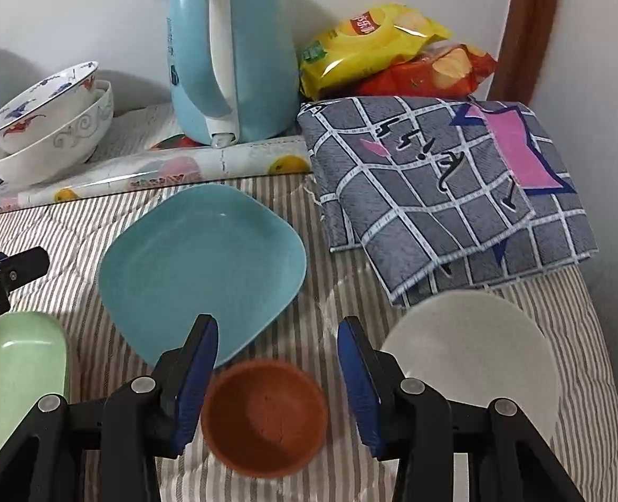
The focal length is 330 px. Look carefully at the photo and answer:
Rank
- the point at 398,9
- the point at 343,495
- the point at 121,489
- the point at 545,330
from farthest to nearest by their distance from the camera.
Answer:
the point at 398,9, the point at 545,330, the point at 343,495, the point at 121,489

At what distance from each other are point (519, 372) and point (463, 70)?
262 millimetres

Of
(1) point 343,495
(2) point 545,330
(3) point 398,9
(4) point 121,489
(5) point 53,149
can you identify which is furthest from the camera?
(3) point 398,9

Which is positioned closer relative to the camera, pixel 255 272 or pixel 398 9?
pixel 255 272

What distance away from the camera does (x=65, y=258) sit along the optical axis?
0.820 feet

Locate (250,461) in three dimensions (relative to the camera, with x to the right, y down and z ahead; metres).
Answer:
(-0.030, 0.119, 0.154)

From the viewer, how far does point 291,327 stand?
0.739 feet

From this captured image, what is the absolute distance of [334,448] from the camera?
17.8cm

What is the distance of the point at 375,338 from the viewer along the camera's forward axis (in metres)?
0.219

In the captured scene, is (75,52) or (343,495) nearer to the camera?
(343,495)

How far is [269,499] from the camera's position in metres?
0.157

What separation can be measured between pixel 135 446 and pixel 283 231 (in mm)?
196

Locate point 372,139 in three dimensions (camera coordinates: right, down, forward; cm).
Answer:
(5.4, -9.1, 25.4)

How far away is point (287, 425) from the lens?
0.178 metres

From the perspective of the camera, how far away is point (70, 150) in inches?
10.56

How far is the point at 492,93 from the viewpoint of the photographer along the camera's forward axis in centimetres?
45.2

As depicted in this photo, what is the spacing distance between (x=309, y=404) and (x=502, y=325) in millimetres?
127

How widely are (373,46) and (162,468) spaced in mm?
424

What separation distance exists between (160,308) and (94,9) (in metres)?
0.405

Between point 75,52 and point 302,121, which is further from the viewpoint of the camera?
point 75,52

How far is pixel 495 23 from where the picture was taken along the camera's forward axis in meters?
0.353

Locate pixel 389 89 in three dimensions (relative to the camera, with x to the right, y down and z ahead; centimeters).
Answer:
(9.0, -17.3, 31.4)

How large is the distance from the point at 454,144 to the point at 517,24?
327mm
